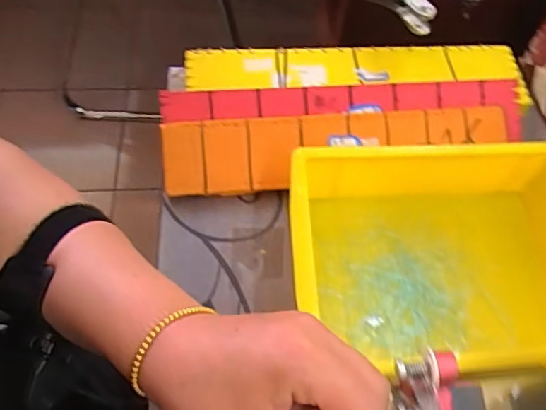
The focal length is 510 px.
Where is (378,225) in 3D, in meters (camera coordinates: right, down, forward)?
(0.097, 0.018, 0.458)

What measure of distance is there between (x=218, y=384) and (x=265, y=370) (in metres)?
0.03

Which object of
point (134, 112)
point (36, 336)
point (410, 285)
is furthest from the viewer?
point (134, 112)

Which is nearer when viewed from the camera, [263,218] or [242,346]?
[242,346]

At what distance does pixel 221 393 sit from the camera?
0.828 feet

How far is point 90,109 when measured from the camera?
148.6 cm

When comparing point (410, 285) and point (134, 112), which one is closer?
point (410, 285)

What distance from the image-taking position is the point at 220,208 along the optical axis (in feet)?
1.57

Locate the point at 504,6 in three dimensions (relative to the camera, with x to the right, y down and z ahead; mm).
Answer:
(291, -249, 598)

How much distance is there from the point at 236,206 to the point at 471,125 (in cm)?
24.2

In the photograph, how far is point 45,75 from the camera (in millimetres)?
2055

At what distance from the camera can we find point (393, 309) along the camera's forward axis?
16.68 inches

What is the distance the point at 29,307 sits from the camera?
1.108ft

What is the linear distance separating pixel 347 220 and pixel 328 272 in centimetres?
5.3

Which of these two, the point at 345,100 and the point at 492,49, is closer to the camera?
the point at 345,100

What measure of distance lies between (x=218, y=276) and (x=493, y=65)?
1.282 ft

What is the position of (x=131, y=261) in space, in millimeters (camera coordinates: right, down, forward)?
(-89, 35, 339)

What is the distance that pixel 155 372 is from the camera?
271mm

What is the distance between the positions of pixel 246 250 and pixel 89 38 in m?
1.77

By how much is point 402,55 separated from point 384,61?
22 mm

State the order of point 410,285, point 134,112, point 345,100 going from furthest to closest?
point 134,112 → point 345,100 → point 410,285

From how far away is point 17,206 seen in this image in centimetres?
34.8

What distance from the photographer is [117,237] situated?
359 mm
